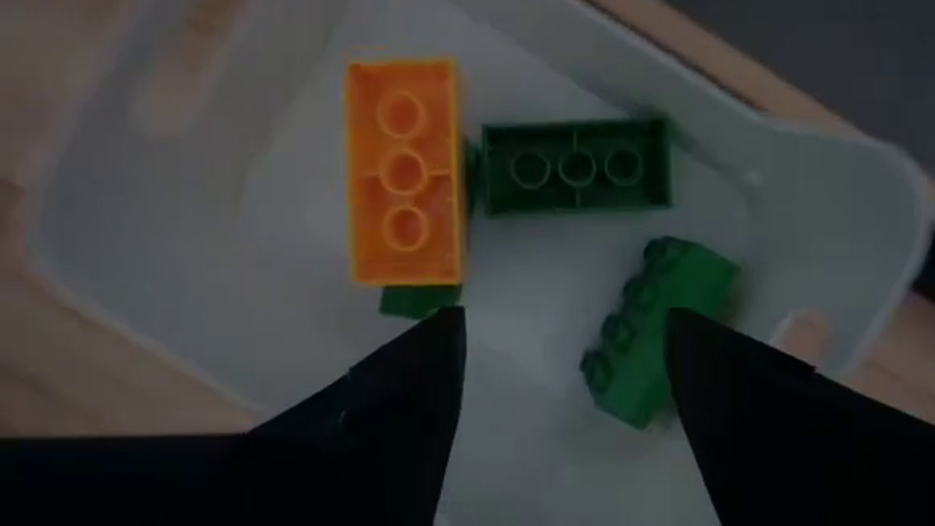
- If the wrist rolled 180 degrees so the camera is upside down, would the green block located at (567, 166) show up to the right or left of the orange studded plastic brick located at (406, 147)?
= left
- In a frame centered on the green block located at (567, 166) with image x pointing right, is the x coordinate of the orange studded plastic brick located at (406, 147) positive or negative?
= negative
